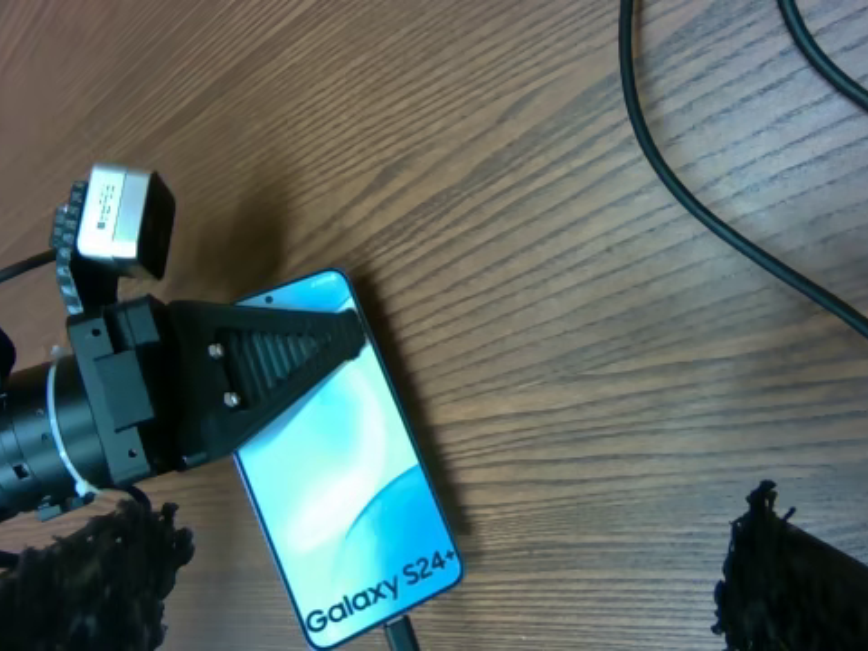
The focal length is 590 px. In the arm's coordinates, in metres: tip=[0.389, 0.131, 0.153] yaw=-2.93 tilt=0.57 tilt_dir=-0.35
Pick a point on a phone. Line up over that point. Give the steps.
Phone: pixel (346, 505)
Going straight down, the gripper lands at: (648, 362)
Gap right in the picture: about -0.119 m
Gap up in the picture: about -0.069 m
Picture right, in the arm's axes = (cos(yaw), sin(yaw)) = (cos(-2.93), sin(-2.93)) = (-0.978, -0.210)
Picture up, in the arm's axes = (-sin(yaw), cos(yaw)) = (0.210, -0.978)
Move = gap right * picture right + gap up * picture up = -0.119 * (-0.978, -0.210) + (-0.069) * (0.210, -0.978) = (0.102, 0.092) m
Goal = tip + move = (0.389, 0.131) + (0.102, 0.092) = (0.491, 0.223) m
Distance to move = sqrt(0.102^2 + 0.092^2) = 0.137 m
Already lined up (within 0.02 m)? 0.137 >= 0.02, so no
